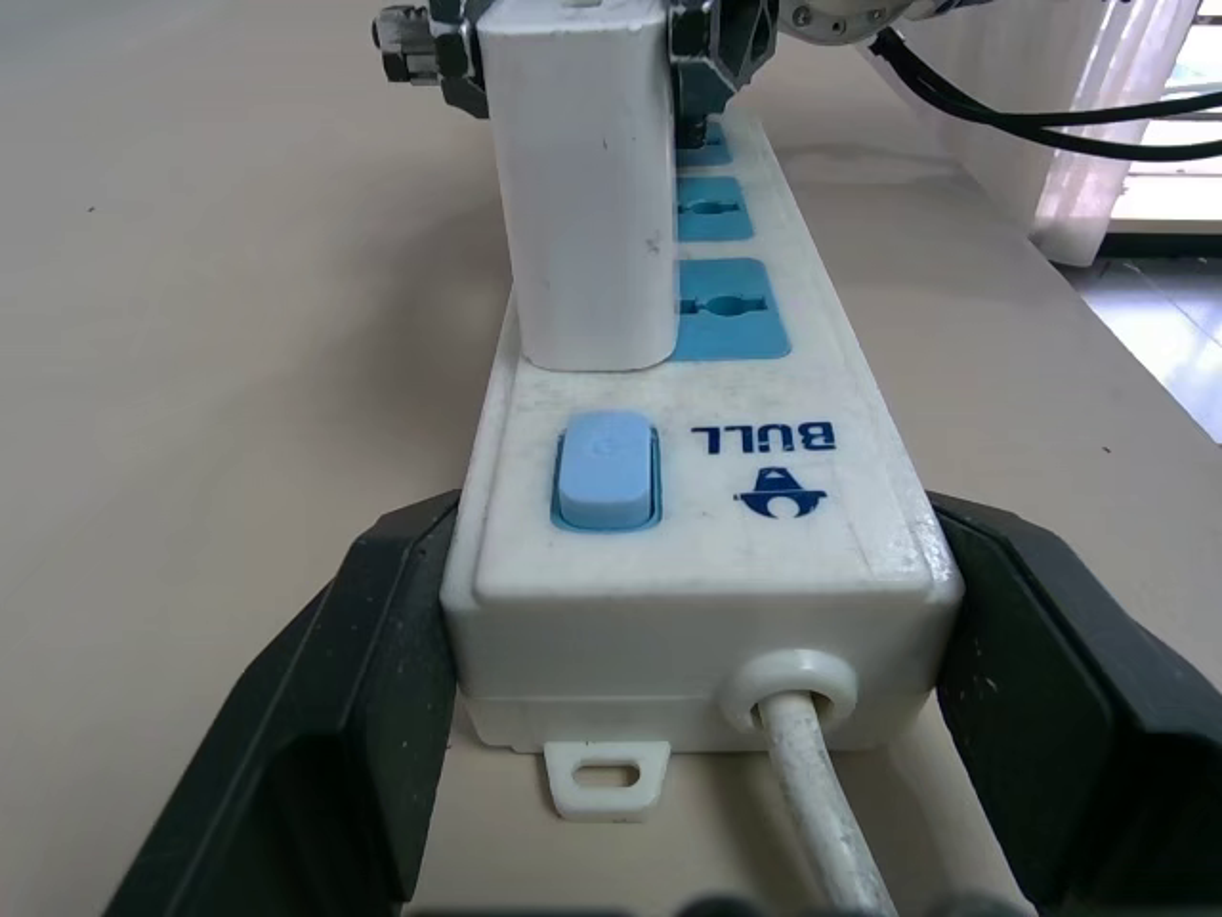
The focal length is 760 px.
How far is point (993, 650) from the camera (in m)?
0.076
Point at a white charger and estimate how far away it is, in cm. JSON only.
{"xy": [583, 191], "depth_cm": 9.4}
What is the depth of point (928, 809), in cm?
9.3
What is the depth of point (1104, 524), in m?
0.128
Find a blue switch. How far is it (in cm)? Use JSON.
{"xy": [606, 474], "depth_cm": 8.8}
